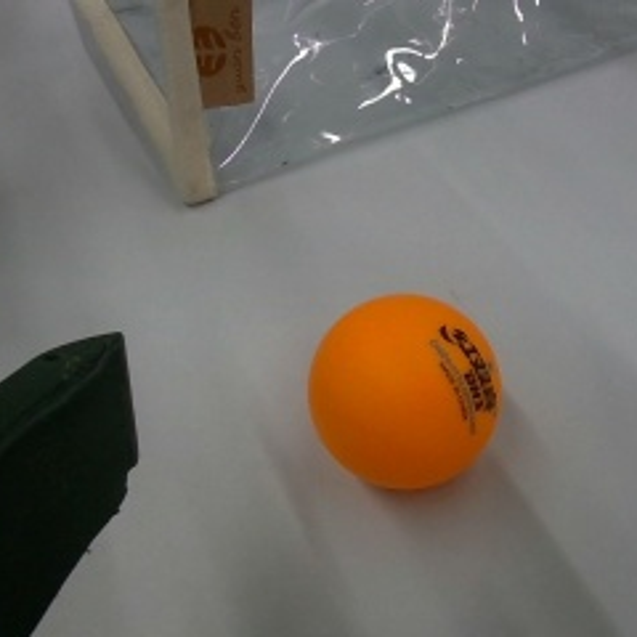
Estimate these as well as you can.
Query: What does the orange ball measure across?
A) 6.2 centimeters
B) 10.4 centimeters
C) 3.7 centimeters
Result: C
